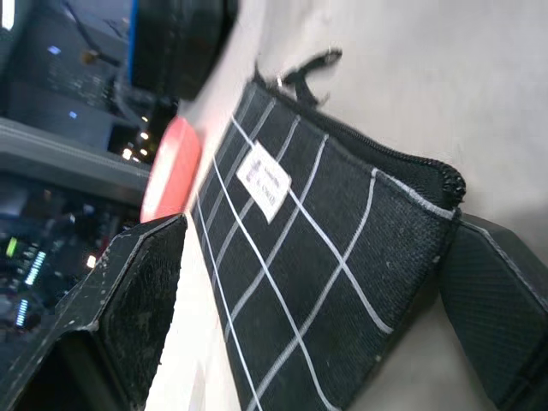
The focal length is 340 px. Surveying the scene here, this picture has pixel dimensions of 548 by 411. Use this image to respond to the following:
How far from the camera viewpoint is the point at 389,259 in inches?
3.61

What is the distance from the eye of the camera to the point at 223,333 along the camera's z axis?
17.6 centimetres

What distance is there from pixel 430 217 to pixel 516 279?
0.089 feet

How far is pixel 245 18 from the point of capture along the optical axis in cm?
38.5

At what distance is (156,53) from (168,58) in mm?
16

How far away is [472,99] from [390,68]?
1.76 inches

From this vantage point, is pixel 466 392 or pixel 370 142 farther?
pixel 370 142

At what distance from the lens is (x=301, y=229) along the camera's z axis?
0.434 feet

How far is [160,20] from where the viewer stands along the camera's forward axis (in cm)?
40.1

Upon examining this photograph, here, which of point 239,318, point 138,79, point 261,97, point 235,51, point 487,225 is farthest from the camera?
point 138,79

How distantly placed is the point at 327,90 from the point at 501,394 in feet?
0.482

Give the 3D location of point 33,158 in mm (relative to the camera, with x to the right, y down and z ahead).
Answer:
(-527, -110, 731)

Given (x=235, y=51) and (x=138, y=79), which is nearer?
(x=235, y=51)

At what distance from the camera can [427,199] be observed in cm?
8.8

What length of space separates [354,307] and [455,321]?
0.098 ft

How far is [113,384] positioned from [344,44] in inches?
6.87

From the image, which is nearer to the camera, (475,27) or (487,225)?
(487,225)

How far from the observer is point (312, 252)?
0.123 meters

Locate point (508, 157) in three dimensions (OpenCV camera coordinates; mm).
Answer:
(60, -13, 86)

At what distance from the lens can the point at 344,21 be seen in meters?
0.180

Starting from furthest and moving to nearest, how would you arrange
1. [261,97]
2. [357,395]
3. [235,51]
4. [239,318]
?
[235,51] > [261,97] > [239,318] > [357,395]

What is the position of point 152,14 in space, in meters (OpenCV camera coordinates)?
(-0.144, -0.230, 0.395)

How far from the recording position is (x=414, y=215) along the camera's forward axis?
3.50 inches
